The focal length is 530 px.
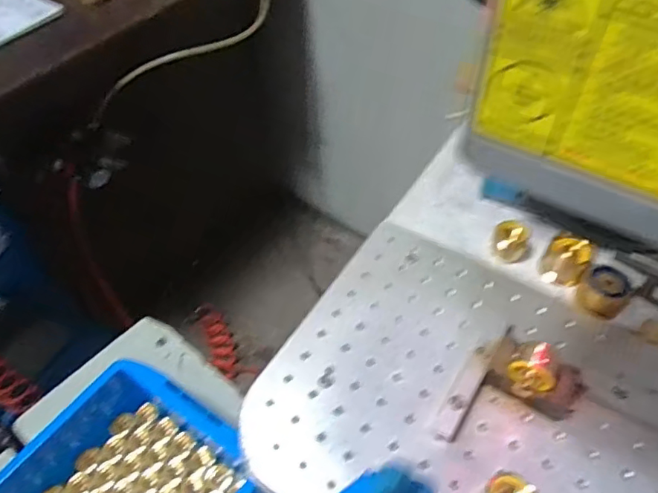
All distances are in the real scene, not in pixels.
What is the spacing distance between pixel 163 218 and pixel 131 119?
0.235 metres

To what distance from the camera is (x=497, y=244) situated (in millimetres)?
509

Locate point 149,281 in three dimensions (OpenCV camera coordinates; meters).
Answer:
(-0.384, 0.076, 1.129)

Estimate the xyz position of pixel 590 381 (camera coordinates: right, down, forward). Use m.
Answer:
(0.210, 0.108, 0.428)

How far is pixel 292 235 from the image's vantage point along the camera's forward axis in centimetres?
136.4

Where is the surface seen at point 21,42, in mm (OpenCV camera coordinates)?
(-456, -302, 778)

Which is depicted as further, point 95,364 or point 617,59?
point 95,364

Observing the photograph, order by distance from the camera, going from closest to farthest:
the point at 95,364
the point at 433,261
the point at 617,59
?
the point at 617,59 < the point at 433,261 < the point at 95,364

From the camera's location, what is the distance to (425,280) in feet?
1.626

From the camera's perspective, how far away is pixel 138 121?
93.5cm

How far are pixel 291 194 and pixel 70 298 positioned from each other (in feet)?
1.835

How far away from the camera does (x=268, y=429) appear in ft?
1.340

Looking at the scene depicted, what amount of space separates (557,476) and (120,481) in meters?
0.484

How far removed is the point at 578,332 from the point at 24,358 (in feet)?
3.225

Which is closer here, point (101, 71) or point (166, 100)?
point (101, 71)

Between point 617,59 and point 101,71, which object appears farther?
point 101,71

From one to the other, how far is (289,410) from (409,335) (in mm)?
122

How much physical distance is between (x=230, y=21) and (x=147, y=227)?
1.405 feet

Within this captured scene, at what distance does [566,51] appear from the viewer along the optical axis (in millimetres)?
152

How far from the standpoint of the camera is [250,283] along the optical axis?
1322 millimetres

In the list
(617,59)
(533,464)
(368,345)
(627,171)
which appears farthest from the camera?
(368,345)

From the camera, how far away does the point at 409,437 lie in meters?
0.407

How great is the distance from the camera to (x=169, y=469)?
0.629 meters
